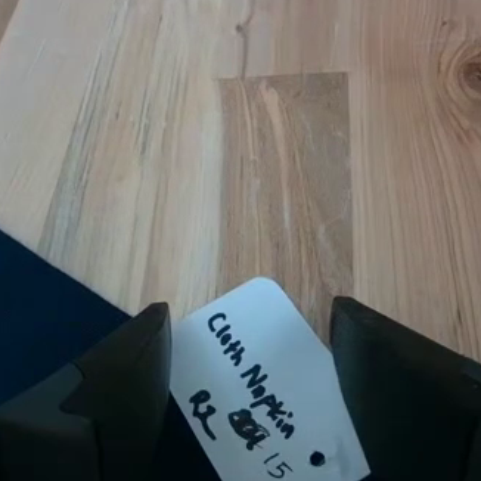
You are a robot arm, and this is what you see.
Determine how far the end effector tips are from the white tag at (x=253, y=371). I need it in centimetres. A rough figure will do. Around 1 cm
